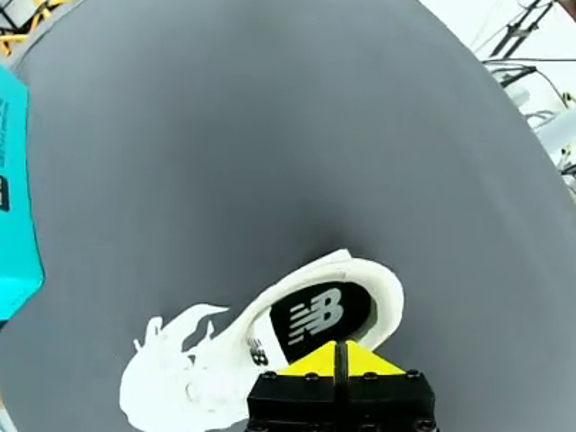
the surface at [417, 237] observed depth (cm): 28.8
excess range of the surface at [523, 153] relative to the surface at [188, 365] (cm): 10.2
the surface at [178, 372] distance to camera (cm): 20.2
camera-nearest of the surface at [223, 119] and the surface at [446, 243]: surface at [446, 243]
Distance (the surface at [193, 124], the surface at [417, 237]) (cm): 27.9
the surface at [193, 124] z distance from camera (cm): 33.0
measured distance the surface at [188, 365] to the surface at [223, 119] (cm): 25.5
